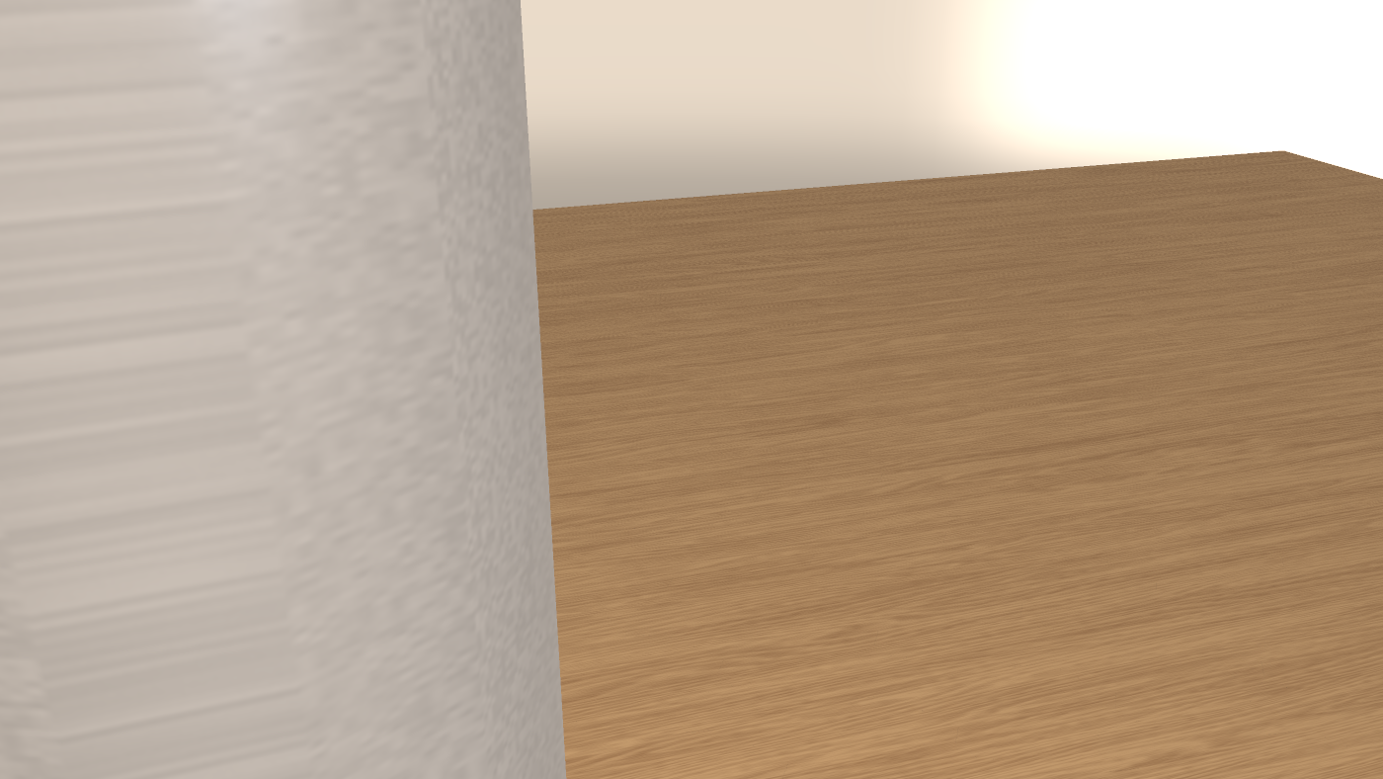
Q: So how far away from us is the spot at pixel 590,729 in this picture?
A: 195.1 cm
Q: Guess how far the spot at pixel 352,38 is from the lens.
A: 9.7 cm
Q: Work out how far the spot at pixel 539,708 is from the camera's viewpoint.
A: 14.1 cm
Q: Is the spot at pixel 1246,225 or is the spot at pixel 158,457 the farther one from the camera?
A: The spot at pixel 1246,225
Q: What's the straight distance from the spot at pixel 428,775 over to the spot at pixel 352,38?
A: 6.7 cm
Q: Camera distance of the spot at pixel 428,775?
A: 12.4 cm
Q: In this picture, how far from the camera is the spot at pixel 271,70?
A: 9.3 cm
